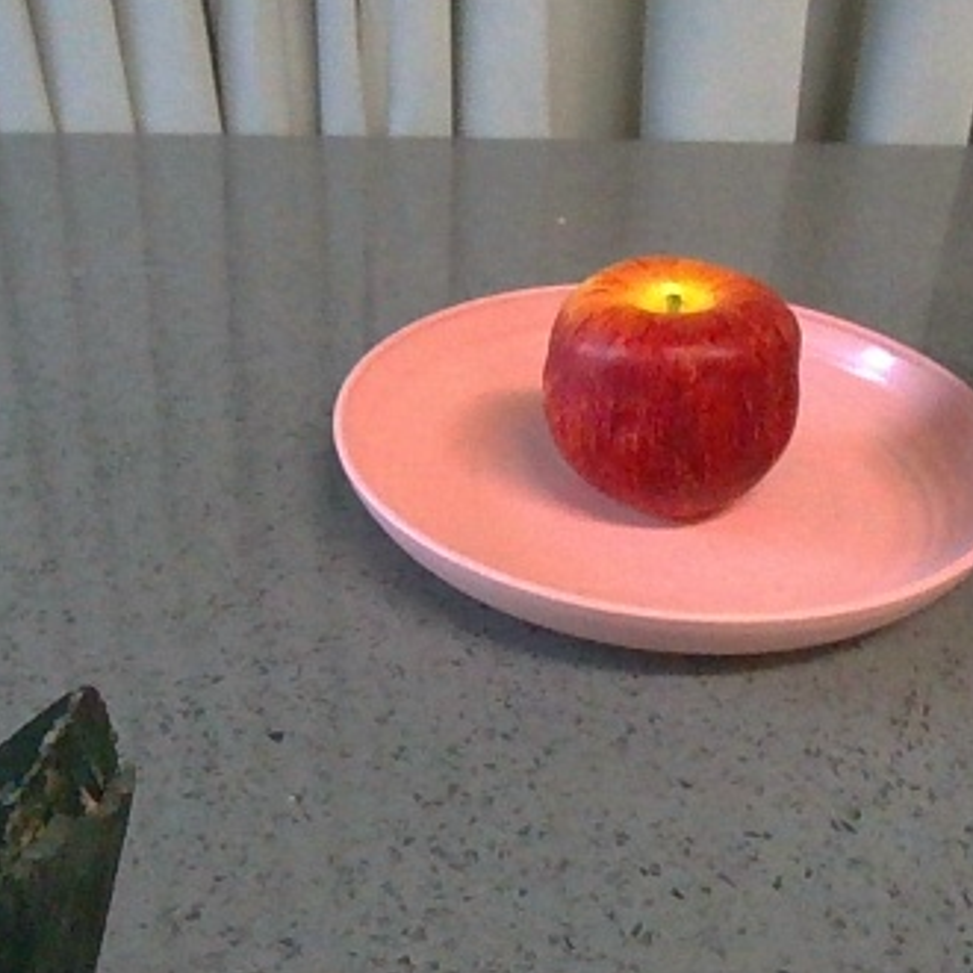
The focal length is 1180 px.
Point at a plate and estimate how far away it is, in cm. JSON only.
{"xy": [891, 490], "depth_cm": 34.7}
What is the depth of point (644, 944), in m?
0.215
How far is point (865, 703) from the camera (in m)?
0.274
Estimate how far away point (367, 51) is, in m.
0.694
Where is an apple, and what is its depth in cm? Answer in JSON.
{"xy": [670, 367], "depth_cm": 30.2}
